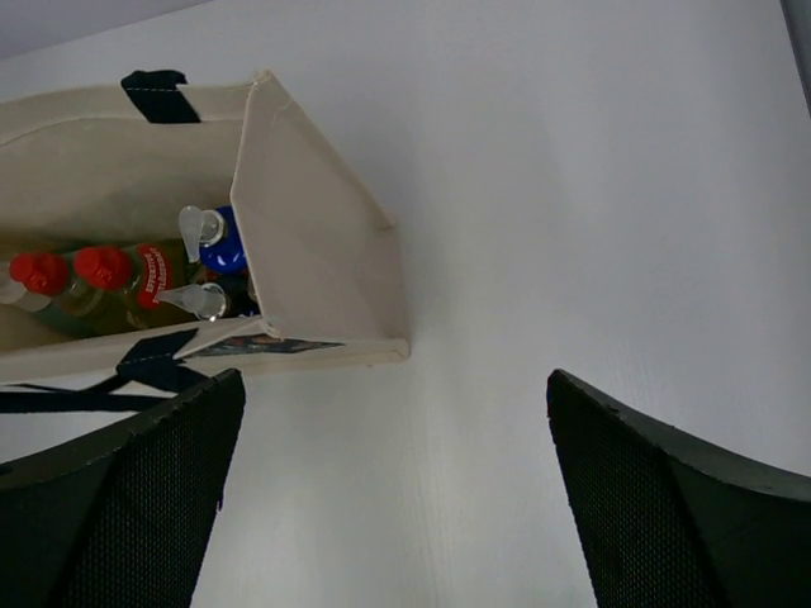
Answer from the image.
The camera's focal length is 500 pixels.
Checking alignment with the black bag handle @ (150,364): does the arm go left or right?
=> Left, as far as I can tell.
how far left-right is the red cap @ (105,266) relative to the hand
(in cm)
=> Should be 19.7 centimetres left.
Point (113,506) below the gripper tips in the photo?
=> Yes.
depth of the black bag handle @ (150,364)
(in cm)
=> Close to 26.0 centimetres.
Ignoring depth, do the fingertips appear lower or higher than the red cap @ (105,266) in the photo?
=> In the photo, the fingertips appear lower than the red cap @ (105,266).
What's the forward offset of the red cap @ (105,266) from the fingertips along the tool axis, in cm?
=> 15.5 centimetres in the pointing direction.
